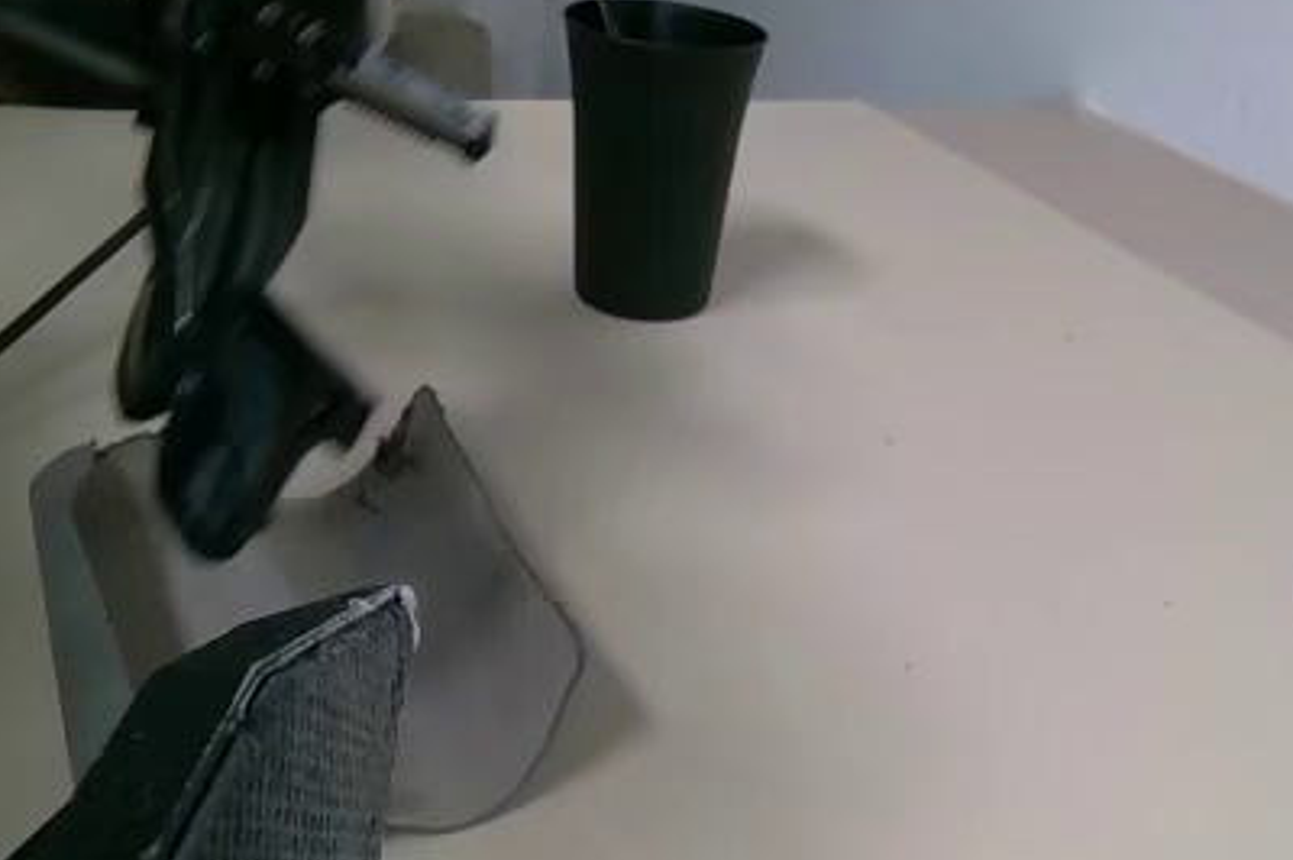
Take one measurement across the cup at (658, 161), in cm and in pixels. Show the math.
Real size: about 6.4 cm
Edge pixels: (577, 161), (732, 161)
Apparent size = 732 - 577 = 155 px
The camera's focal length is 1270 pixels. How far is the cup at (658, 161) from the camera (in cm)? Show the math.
Distance from the camera = focal length * real size / apparent size = 1270 * 6.4 / 155 = 52.4 cm
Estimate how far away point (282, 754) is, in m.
0.075
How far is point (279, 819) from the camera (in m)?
0.074
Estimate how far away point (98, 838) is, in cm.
6.4
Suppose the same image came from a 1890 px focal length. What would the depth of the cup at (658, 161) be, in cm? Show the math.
Distance from the camera = focal length * real size / apparent size = 1890 * 6.4 / 155 = 78.0 cm
